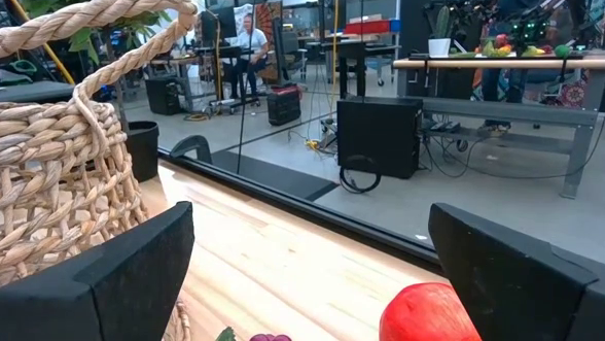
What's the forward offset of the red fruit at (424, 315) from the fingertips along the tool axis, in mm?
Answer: Around 75 mm forward.
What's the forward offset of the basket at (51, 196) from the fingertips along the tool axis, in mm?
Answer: Around 80 mm forward.
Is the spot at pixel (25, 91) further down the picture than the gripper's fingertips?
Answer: Nope.
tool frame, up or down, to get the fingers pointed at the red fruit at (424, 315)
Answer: Shift down.
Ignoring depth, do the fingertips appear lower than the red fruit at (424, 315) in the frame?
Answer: Nope.
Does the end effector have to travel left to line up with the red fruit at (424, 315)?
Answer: Nope.
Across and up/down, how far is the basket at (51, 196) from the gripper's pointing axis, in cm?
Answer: It's 15.1 cm left and 3.6 cm down.
